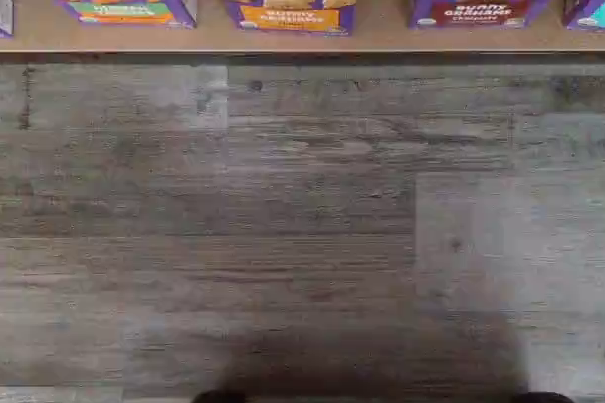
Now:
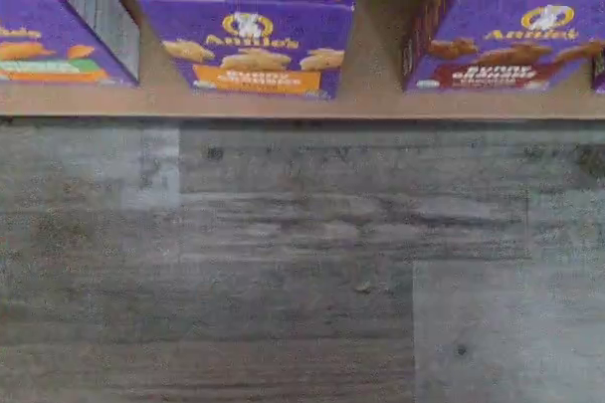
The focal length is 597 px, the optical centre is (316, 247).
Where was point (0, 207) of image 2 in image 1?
[88, 128]
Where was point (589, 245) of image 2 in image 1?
[565, 159]
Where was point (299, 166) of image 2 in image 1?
[324, 94]
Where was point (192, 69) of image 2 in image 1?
[239, 9]
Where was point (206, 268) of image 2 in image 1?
[249, 177]
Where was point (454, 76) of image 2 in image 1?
[446, 13]
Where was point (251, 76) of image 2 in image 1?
[285, 15]
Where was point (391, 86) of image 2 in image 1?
[398, 23]
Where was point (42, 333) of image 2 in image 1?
[122, 228]
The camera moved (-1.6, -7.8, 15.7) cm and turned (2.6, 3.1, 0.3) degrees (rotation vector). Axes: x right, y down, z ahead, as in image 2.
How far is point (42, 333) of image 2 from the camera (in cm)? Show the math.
Match in image 1: (122, 228)
Lens distortion: small
Without the rotation = (122, 228) rotated by (-2.6, -3.1, -0.3) degrees = (86, 256)
Parallax in y = 256 - 333 = -77 px
Pixels from centre = 256 - 247 = 9 px
Depth = (focal length * move down - pixels from centre * move ahead) / parallax = (597 * (-7.8) - 9 * 15.7) / (-77) = (-4656.6 - 141.3) / (-77) = -4797.9 / (-77) = 62.3 cm
